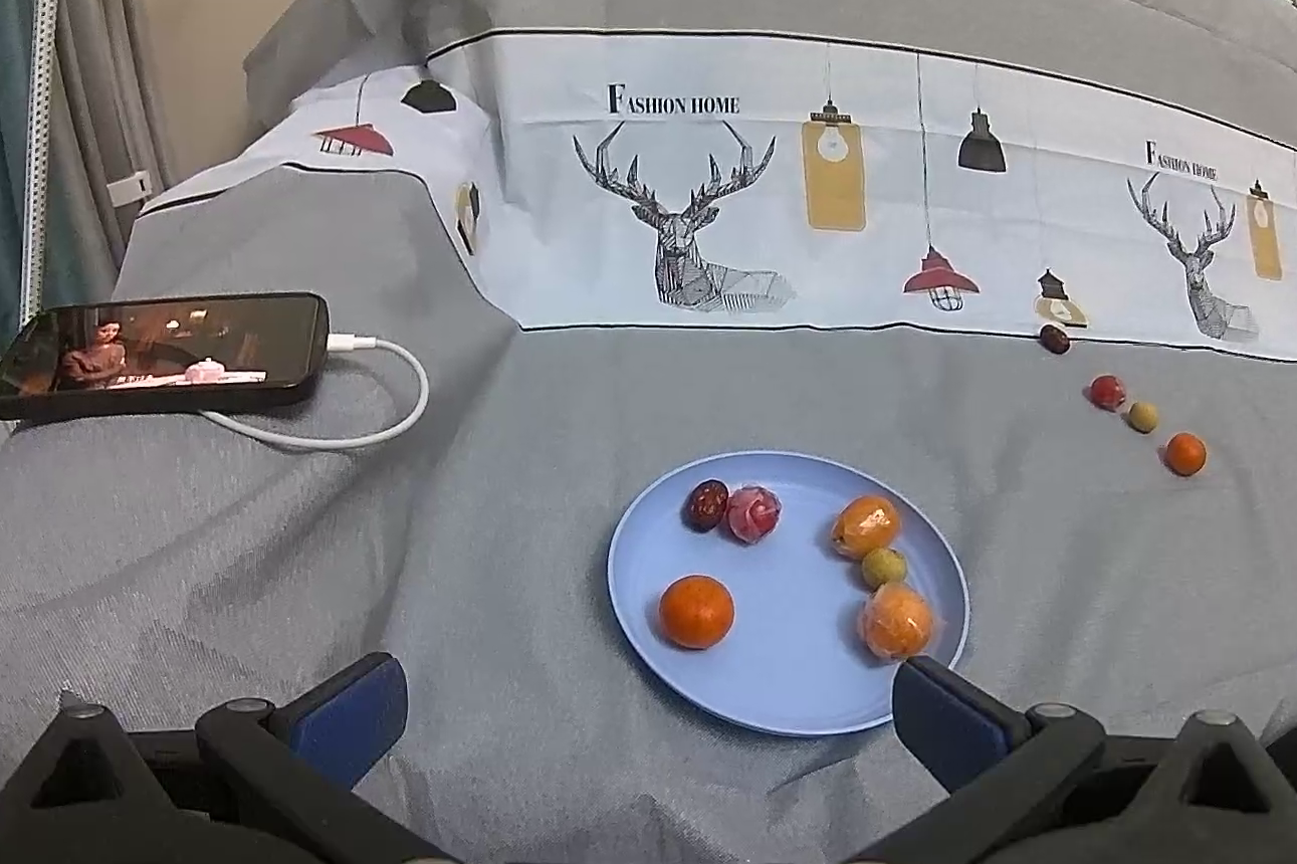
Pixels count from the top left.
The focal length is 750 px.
Seen from the camera, is the motion left or right when the hand shifts sideways from where the orange fruit at 694,610 is to where the phone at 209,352 is?
Left
For a loop over y counting down from height-1 in top-left-origin pixel coordinates, which is reached first, the phone or the orange fruit at 694,610?
The orange fruit
Suppose this picture is shown in an ordinary, unmirrored preview. Does the phone appear on the left or right side of the orange fruit at 694,610?
Left
Scanning this photo from top to bottom, which do you reach first, the orange fruit at 694,610 or the phone?
The phone
